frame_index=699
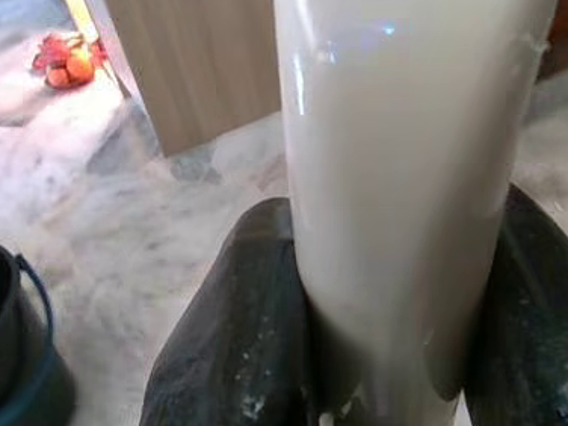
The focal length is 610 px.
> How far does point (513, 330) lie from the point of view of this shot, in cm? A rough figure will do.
Approximately 6cm
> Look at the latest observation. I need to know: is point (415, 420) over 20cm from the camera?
No
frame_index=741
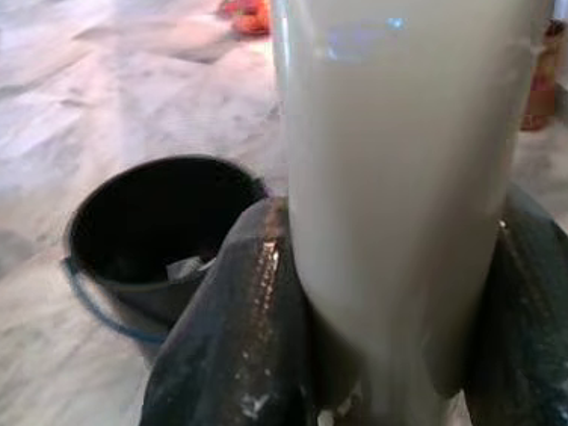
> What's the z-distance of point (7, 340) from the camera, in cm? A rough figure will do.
Approximately 108cm
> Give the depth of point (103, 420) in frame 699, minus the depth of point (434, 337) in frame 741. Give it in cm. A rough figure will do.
88cm
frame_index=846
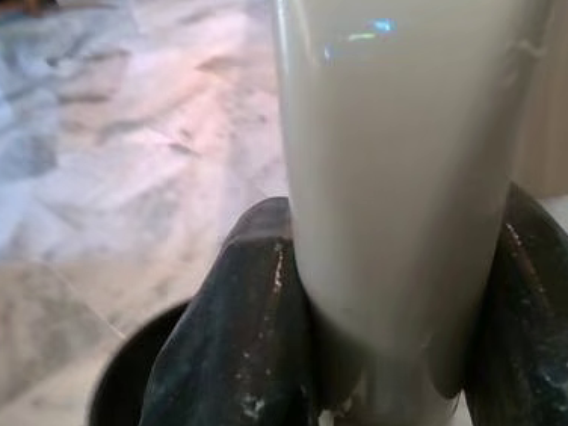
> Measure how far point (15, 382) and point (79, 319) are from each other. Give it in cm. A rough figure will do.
Approximately 15cm
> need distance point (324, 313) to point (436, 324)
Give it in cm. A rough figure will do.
Approximately 1cm
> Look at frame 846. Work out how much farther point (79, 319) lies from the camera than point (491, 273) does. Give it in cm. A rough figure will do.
Approximately 110cm
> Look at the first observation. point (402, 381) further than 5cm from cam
Yes
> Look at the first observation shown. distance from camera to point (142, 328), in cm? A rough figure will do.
Approximately 107cm
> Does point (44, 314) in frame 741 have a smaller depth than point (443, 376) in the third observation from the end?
No
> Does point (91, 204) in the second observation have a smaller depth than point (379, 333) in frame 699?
No
